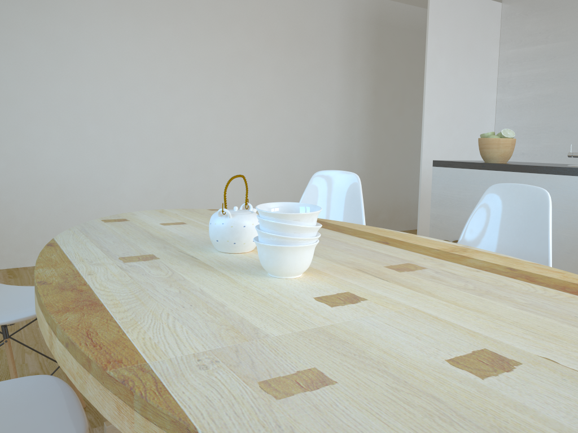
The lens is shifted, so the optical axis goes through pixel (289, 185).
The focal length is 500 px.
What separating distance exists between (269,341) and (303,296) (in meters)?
0.24

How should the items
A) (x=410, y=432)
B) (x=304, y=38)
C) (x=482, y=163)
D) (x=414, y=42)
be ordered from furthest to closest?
(x=414, y=42) → (x=304, y=38) → (x=482, y=163) → (x=410, y=432)

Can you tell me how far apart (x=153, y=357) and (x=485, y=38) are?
4672 mm

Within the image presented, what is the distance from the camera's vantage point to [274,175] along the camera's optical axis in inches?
201

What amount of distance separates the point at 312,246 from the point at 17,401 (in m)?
0.72

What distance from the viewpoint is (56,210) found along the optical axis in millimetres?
4054

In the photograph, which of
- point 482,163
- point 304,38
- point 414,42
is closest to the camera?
point 482,163

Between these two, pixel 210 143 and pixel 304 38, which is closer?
pixel 210 143

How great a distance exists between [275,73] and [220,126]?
807mm

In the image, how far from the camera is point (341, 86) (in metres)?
5.47

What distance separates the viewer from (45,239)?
4.03 metres

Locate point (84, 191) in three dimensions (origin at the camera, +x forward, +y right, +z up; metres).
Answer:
(4.16, -1.70, -0.06)

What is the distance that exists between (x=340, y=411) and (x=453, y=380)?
18 cm

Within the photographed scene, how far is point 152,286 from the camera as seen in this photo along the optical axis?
1031 mm

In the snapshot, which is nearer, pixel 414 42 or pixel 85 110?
pixel 85 110

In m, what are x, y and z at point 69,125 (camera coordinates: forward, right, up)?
(4.05, -1.78, 0.48)

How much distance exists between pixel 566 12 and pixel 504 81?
0.75m

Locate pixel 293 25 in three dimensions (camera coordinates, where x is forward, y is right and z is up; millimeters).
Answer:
(5087, 49, 1624)

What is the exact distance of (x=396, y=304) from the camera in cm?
95

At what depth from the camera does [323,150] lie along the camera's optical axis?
5412 mm

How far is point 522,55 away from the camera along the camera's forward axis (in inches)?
178

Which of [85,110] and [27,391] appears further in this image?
[85,110]

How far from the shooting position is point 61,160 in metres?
4.05
